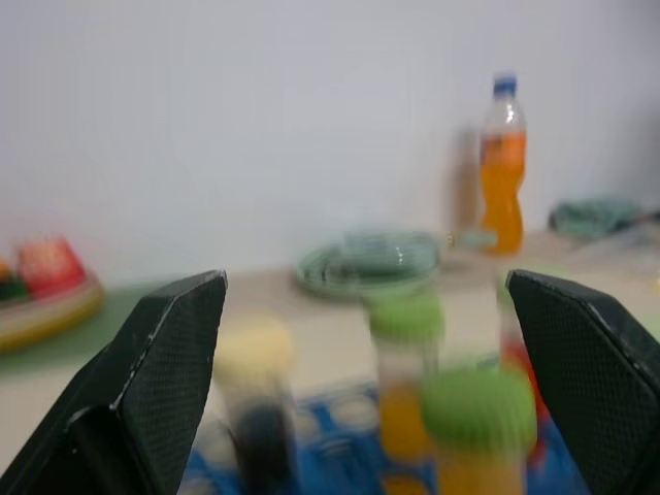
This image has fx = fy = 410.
Prompt: Judge whether the spot at (347,405) lies more than 3.8 inches away from the camera. Yes or no?
Response: yes

Prompt: The spot at (465,227) — depth? (in inches) Reply in plain English.
Response: The depth is 27.4 inches.

Prompt: Would you say the spot at (327,271) or the spot at (380,316) is farther from the camera? Reply in plain English.
Response: The more distant is the spot at (327,271).

